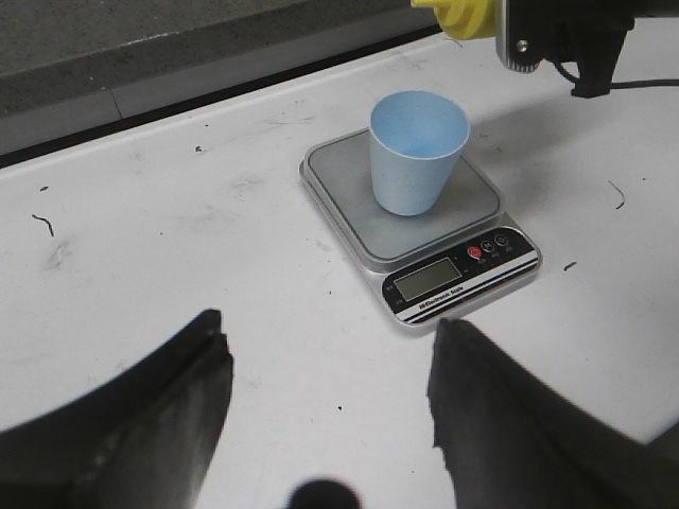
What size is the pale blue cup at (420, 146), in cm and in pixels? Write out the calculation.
True span ≈ 9.8 cm
Edges: (420, 91), (420, 213)
Apparent span = 213 - 91 = 122 px
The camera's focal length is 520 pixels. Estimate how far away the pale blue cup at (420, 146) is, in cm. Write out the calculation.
Distance = focal length × true span / apparent span = 520 × 9.8 / 122 = 41.8 cm
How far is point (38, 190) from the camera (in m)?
0.496
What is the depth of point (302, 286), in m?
0.442
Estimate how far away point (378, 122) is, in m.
0.406
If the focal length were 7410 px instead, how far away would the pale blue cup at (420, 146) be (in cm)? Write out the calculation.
Distance = focal length × true span / apparent span = 7410 × 9.8 / 122 = 595.2 cm
